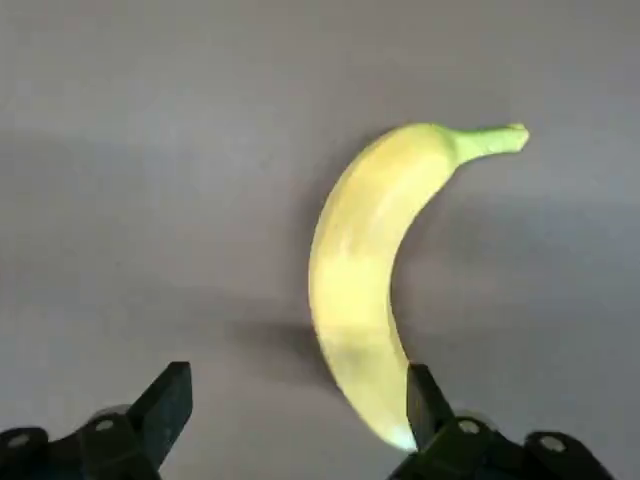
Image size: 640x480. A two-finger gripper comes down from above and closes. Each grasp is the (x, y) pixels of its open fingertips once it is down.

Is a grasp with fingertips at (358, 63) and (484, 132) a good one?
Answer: No

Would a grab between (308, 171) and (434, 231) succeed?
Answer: Yes

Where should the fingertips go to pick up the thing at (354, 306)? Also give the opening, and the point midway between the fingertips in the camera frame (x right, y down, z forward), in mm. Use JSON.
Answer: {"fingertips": [[293, 229], [410, 271]], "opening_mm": 63, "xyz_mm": [15, 2, 197]}

